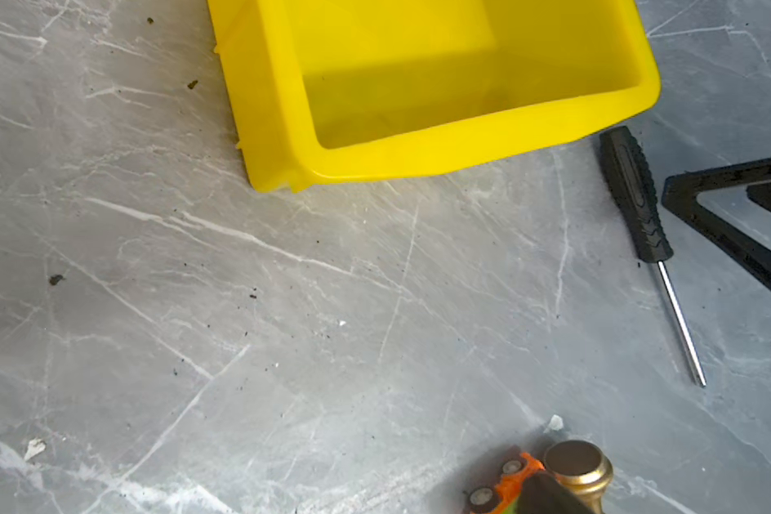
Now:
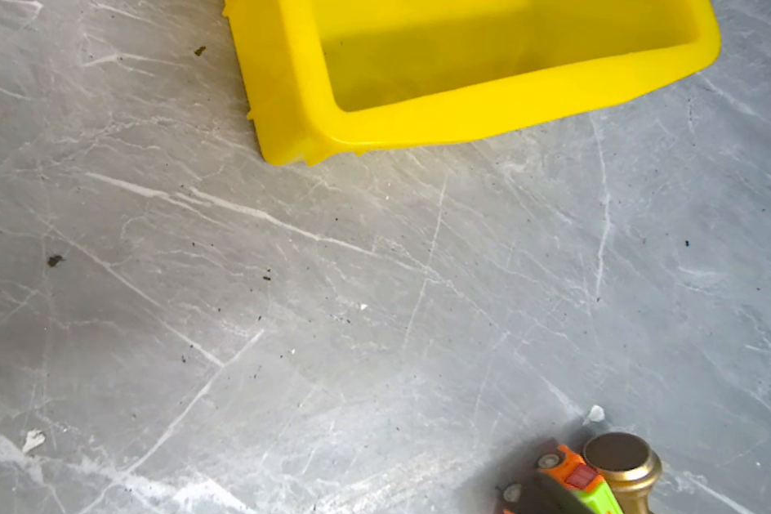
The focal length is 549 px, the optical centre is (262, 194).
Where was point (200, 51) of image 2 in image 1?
[192, 85]
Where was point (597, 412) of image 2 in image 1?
[556, 421]
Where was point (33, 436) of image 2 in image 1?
[34, 445]
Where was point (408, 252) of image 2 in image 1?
[384, 272]
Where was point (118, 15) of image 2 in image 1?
[116, 51]
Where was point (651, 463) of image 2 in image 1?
[603, 468]
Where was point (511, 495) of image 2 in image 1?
[479, 499]
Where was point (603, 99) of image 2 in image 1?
[556, 137]
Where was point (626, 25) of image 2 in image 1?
[580, 68]
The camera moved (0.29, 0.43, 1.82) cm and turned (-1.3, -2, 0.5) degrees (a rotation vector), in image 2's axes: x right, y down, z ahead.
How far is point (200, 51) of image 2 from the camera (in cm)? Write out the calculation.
In image 1: (192, 85)
Lens distortion: small, but non-square pixels can throw off triangulation
Estimated depth ≈ 23.3 cm
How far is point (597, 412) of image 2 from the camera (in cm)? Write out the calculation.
In image 1: (556, 421)
Lens distortion: small, but non-square pixels can throw off triangulation
Estimated depth ≈ 25.8 cm
